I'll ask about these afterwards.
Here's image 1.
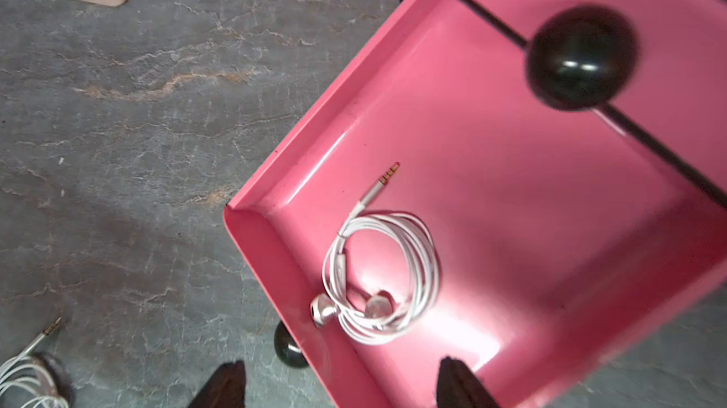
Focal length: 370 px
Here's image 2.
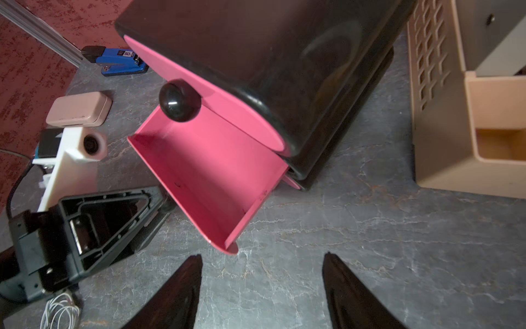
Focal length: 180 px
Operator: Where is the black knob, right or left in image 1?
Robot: Right.
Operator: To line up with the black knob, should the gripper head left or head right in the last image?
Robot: Left.
